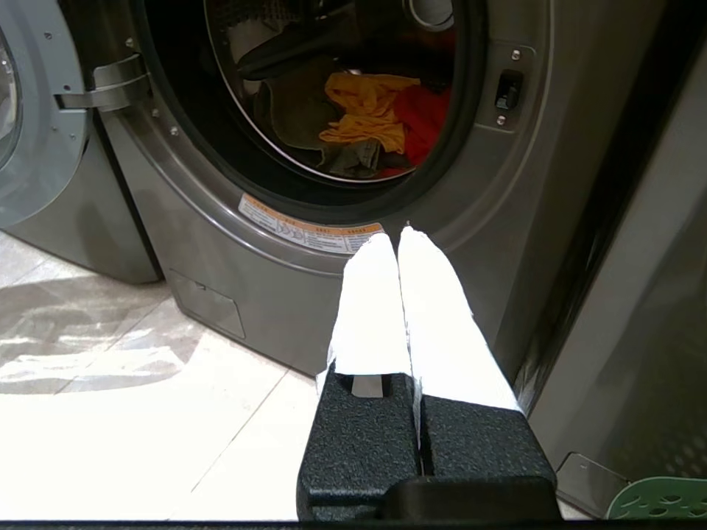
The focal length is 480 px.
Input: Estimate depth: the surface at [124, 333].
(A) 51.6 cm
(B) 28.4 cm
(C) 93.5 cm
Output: C
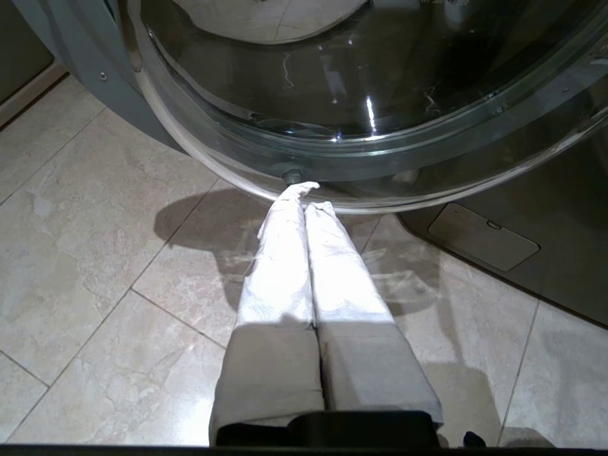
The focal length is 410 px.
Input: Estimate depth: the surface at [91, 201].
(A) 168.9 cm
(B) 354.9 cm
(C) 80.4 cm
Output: C
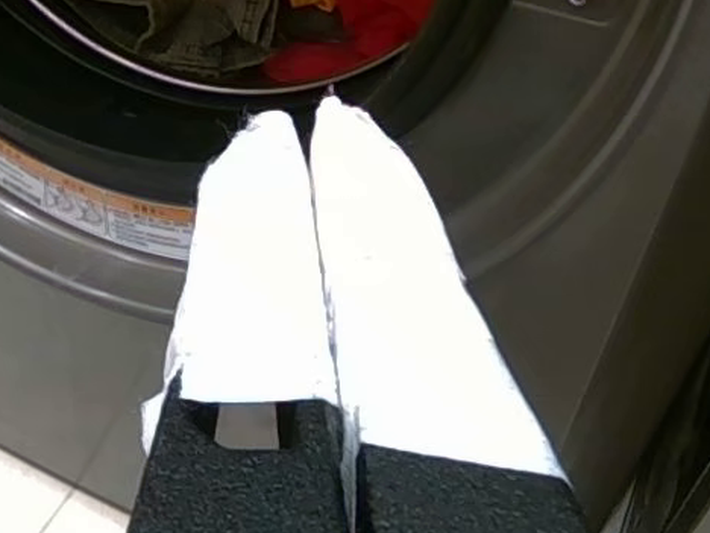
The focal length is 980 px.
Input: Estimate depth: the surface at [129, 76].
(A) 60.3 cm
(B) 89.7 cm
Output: A
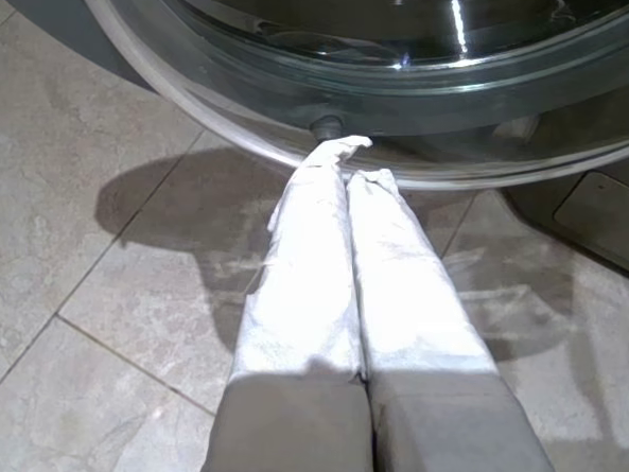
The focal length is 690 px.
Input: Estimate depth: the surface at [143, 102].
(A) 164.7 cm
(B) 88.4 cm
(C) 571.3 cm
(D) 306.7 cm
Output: B
